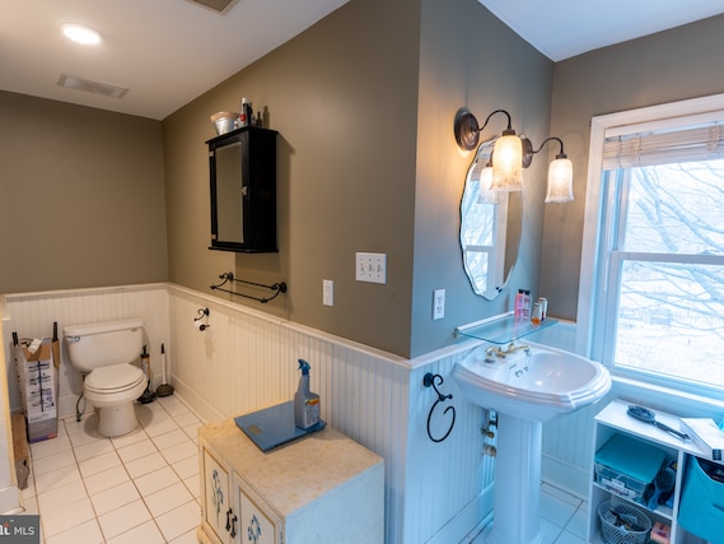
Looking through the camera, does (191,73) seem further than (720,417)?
Yes

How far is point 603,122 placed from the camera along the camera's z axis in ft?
6.53

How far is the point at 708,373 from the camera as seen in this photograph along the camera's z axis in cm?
181

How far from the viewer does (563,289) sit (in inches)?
86.8

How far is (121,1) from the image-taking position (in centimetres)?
161

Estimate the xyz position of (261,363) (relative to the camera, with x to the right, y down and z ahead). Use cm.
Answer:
(-60, 55, 222)

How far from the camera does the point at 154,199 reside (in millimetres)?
3266

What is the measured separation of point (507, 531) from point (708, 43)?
7.95ft

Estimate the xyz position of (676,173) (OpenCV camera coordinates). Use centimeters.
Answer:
(156, -48, 185)

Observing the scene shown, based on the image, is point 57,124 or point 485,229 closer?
point 485,229

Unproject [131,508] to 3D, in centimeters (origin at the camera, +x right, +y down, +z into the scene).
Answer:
(-125, 128, 200)

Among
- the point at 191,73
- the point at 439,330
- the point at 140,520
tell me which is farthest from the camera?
the point at 191,73

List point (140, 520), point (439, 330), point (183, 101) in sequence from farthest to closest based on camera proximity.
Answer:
point (183, 101)
point (140, 520)
point (439, 330)

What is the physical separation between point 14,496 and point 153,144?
2611 mm

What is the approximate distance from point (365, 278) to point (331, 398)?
64 centimetres

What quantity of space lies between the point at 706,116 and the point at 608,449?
5.37 ft

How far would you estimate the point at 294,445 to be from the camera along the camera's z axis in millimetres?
1556

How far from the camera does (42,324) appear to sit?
2830 mm

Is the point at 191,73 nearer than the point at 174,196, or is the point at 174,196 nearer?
the point at 191,73

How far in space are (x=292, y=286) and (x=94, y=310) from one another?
2.10 meters

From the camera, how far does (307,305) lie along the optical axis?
6.27 feet

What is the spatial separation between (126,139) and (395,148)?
2718 millimetres

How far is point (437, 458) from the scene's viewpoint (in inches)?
65.1
